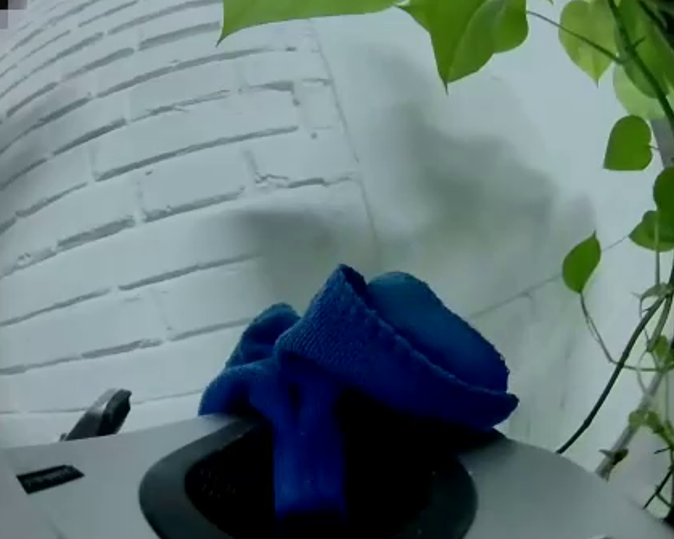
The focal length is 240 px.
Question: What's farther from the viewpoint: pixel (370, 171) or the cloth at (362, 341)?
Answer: I think pixel (370, 171).

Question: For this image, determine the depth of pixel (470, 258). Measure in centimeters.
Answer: About 31.4 cm from the camera.

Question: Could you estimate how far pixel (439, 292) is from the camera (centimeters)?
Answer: Somewhere near 30.2 cm.

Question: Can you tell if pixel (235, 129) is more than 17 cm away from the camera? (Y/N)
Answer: Y.

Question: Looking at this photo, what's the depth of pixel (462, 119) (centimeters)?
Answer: The depth is 31.3 cm.

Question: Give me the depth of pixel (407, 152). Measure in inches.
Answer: 11.5 in.

